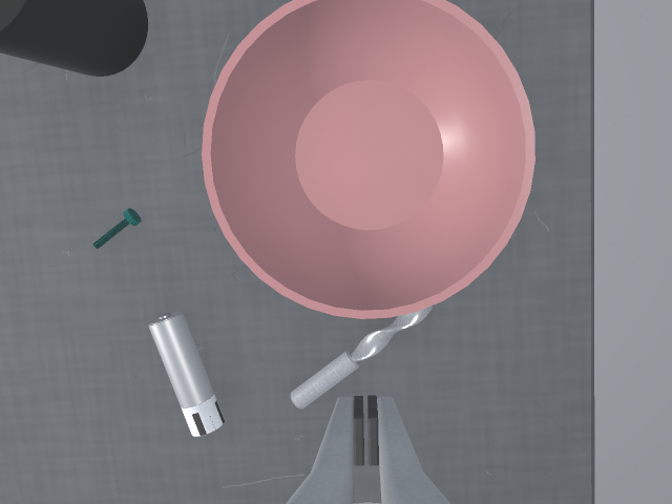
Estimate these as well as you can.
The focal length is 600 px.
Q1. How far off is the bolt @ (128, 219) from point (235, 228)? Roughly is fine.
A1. 59 mm

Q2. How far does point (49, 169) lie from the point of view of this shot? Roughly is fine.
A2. 247 mm

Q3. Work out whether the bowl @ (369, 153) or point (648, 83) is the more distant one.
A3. point (648, 83)

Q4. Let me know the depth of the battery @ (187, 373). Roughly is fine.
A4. 243 mm

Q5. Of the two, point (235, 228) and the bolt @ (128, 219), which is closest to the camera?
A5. point (235, 228)

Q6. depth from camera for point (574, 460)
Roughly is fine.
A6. 250 mm

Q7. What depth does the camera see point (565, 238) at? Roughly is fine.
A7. 235 mm

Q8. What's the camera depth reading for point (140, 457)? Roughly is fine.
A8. 266 mm

